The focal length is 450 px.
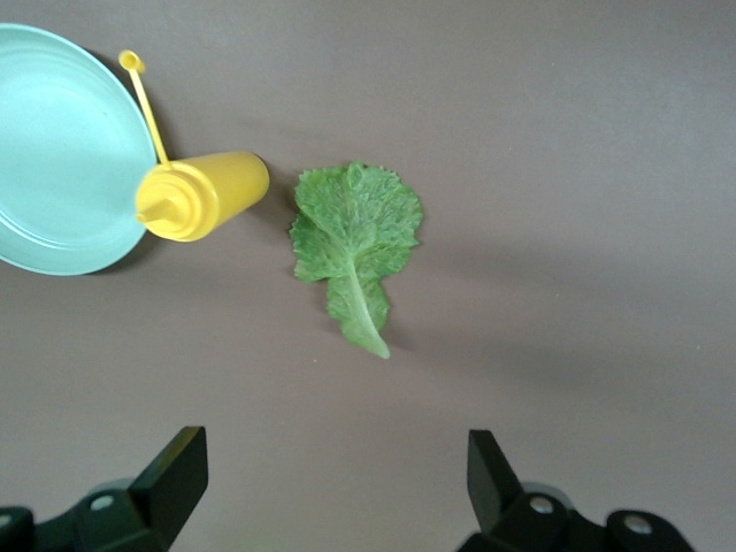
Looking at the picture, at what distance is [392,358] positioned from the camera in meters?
0.45

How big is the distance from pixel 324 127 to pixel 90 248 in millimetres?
238

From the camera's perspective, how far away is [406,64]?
1.187 ft

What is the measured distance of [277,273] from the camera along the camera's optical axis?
0.42 meters

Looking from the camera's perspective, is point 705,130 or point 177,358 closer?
point 705,130

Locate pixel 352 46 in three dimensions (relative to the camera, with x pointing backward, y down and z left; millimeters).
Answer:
(-358, -187, 15)

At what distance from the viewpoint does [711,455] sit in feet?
1.57

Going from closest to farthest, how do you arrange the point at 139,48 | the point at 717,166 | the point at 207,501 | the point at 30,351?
the point at 139,48, the point at 717,166, the point at 30,351, the point at 207,501

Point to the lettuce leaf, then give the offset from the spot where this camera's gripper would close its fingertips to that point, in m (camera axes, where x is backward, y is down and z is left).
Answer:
(354,238), offset (-0.222, -0.094, 0.003)

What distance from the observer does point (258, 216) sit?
0.40 metres

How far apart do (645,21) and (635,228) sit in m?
0.17

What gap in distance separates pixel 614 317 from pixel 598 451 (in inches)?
6.17

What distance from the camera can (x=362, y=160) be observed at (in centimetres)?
38.7

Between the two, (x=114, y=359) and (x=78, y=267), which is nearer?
(x=78, y=267)

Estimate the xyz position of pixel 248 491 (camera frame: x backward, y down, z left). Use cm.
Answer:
(-50.0, 24.2, 13.8)

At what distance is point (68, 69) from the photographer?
356mm

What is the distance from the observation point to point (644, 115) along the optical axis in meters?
0.37

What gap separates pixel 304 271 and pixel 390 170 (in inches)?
4.66
